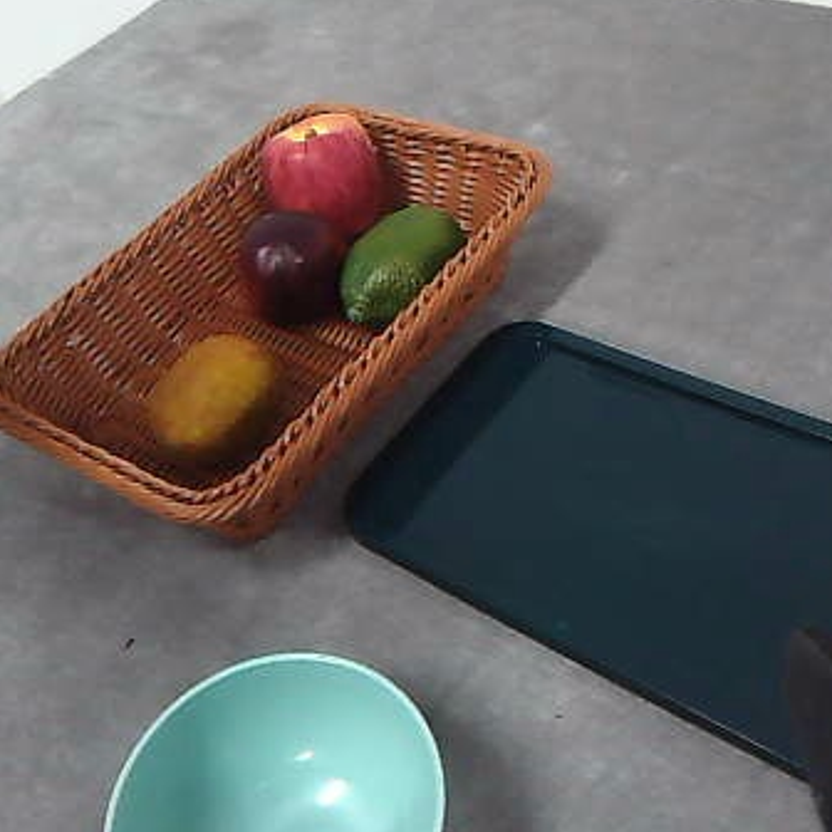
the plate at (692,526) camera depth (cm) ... 49.2
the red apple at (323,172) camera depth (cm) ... 62.0
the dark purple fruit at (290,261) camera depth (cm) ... 58.8
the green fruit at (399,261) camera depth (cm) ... 57.4
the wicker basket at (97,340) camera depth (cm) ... 61.1
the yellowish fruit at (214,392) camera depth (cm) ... 53.1
